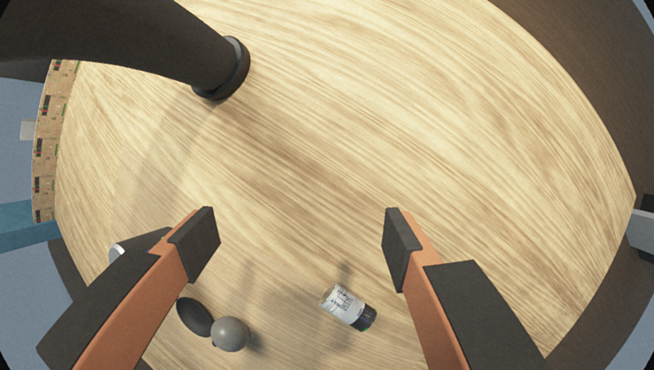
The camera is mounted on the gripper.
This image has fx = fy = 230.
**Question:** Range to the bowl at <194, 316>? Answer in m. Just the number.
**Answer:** 0.299

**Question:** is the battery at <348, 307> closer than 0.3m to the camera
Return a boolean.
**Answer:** True

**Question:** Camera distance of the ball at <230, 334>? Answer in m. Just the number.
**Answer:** 0.238

